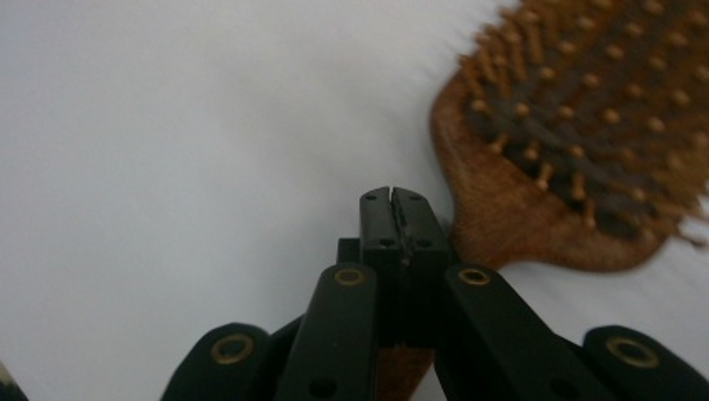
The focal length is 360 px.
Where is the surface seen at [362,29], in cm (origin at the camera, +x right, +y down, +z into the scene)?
(0.3, -6.7, 14.1)

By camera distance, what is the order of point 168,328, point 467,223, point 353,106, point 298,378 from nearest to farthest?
1. point 298,378
2. point 467,223
3. point 168,328
4. point 353,106

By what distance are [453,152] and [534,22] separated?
2.16 inches

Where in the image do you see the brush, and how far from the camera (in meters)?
(535, 167), 0.104 meters

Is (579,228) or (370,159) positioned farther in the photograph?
(370,159)

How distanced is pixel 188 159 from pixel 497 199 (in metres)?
0.10

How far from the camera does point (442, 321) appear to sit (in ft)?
0.24

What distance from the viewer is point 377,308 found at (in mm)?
63

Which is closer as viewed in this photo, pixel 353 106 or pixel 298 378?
pixel 298 378

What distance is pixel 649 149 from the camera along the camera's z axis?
0.318ft

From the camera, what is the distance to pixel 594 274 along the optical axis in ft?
0.39

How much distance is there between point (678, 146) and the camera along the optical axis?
84 mm

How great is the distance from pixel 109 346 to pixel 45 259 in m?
0.04

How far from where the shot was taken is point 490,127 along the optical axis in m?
0.10

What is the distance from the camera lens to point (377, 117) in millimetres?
132

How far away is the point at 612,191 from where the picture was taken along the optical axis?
101 millimetres

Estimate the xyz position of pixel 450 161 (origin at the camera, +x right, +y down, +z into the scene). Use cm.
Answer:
(2.5, -1.0, 9.3)

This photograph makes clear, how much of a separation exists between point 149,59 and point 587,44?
0.485ft
